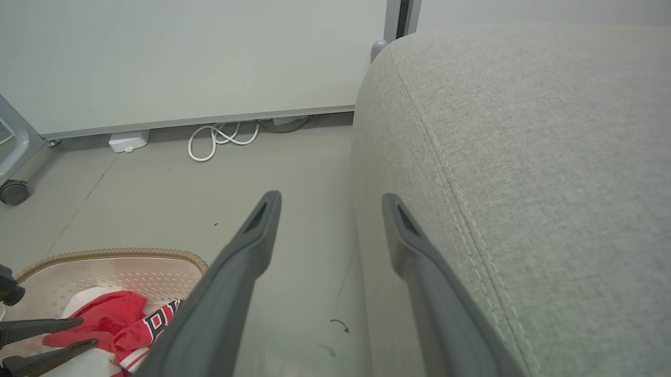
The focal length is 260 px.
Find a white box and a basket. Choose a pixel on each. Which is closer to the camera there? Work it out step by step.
White box: pixel (128, 142), depth ≈ 70.7 cm
Basket: pixel (105, 254), depth ≈ 33.3 cm
Depths: 33.3 < 70.7
Answer: basket
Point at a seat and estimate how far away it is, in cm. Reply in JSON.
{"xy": [525, 157], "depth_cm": 14.7}
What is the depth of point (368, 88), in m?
0.321
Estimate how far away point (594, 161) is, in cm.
13.4
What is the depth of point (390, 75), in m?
0.282
